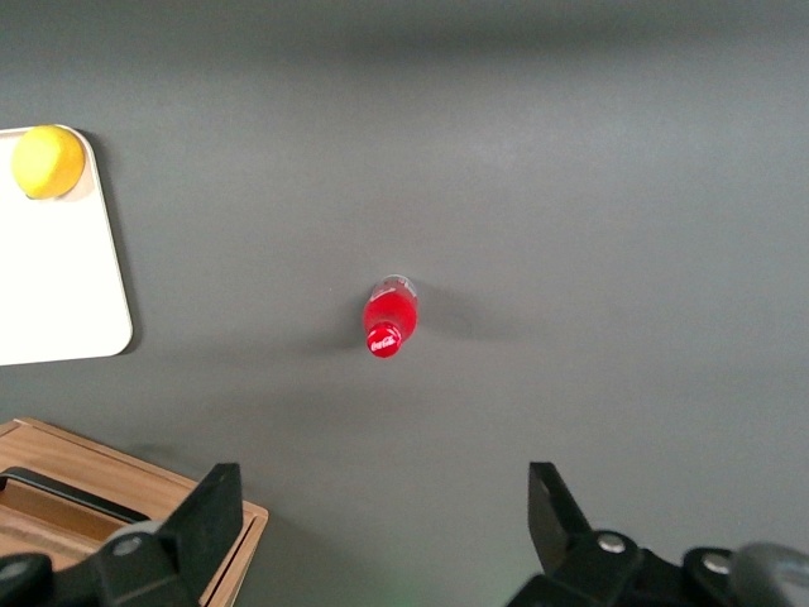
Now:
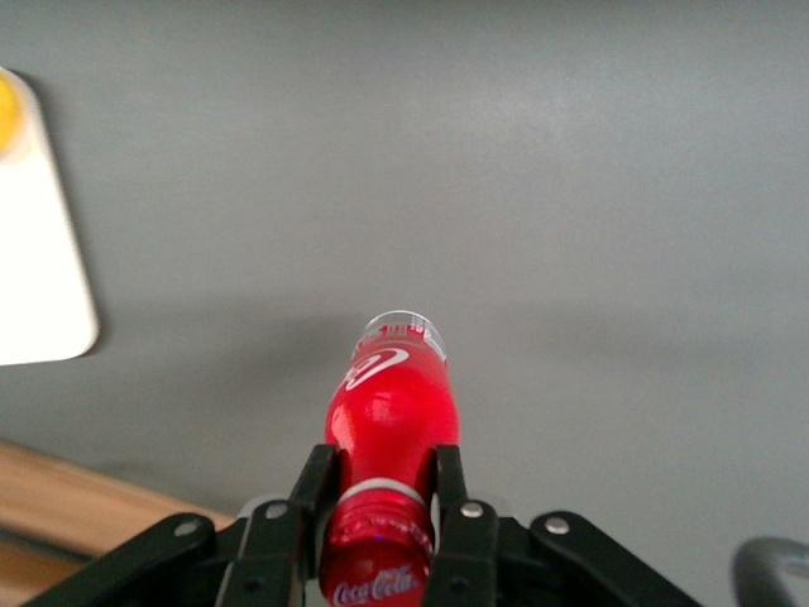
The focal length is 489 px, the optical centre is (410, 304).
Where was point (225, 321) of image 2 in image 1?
[235, 327]
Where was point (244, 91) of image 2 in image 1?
[253, 141]
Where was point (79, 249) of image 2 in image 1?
[120, 268]
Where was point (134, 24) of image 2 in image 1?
[169, 91]
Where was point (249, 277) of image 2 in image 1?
[255, 290]
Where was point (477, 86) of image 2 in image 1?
[440, 133]
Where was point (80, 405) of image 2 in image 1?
[116, 396]
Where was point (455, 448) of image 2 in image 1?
on the gripper
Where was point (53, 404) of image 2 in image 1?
[95, 395]
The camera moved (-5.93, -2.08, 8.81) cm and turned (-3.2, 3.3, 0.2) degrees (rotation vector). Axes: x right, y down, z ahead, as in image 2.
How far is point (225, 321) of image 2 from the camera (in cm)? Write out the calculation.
Same point in image 1: (235, 327)
Lens distortion: small
With the camera's turn undone = (235, 327) rotated by (3.2, -3.3, -0.2) degrees = (203, 301)
Shift in x = 203 - 225 = -22 px
Pixels from centre = 203 - 410 = -207 px
Depth = (focal length * move right - pixels from centre * move ahead) / shift = (489 * (-5.93) - (-207) * 8.81) / (-22) = (-2899.77 - (-1823.67)) / (-22) = -1076.1 / (-22) = 48.9 cm
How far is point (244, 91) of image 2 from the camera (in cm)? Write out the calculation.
Same point in image 1: (253, 141)
Lens distortion: small
With the camera's turn undone = (253, 141) rotated by (3.2, -3.3, -0.2) degrees = (217, 107)
Shift in x = 217 - 244 = -27 px
Pixels from centre = 217 - 410 = -193 px
Depth = (focal length * move right - pixels from centre * move ahead) / shift = (489 * (-5.93) - (-193) * 8.81) / (-27) = (-2899.77 - (-1700.33)) / (-27) = -1199.44 / (-27) = 44.4 cm
